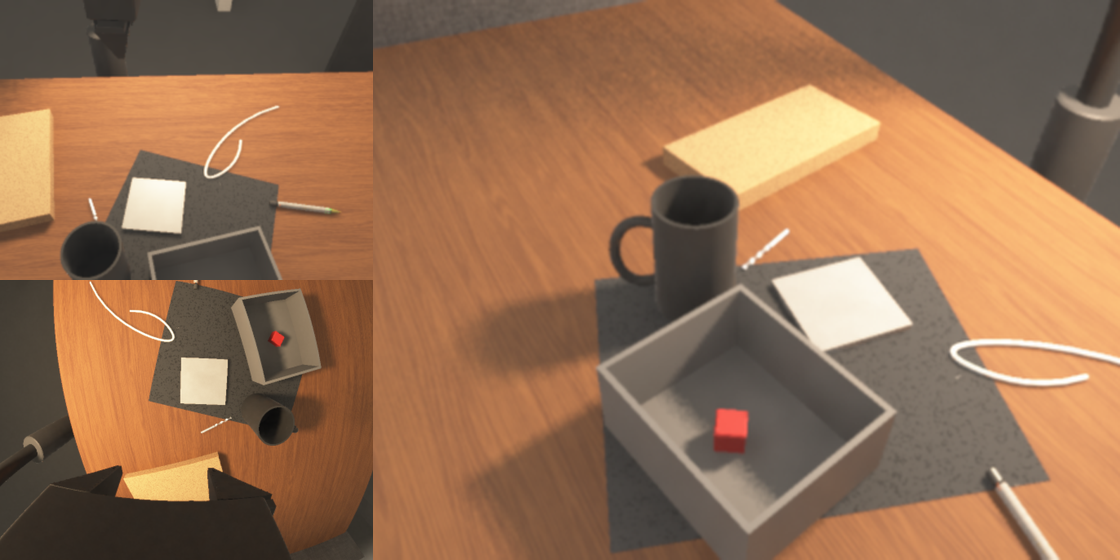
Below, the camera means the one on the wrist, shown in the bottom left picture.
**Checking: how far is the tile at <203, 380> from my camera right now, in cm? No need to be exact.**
The tile at <203, 380> sits about 38 centimeters away.

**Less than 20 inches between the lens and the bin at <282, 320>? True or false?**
True

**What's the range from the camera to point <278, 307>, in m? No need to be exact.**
Its depth is about 0.33 meters.

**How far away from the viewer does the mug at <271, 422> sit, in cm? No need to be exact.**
Roughly 38 centimeters.

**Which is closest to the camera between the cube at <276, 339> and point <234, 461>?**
The cube at <276, 339>, it seems.

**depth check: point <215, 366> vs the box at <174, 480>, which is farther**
The box at <174, 480>.

